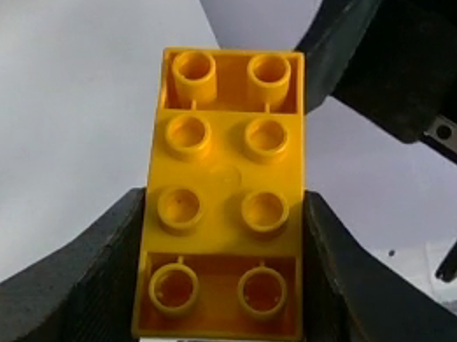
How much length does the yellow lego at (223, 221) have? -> I'd put the yellow lego at (223, 221) at 6.0 centimeters.
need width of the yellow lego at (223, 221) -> Maybe 3.0 centimeters.
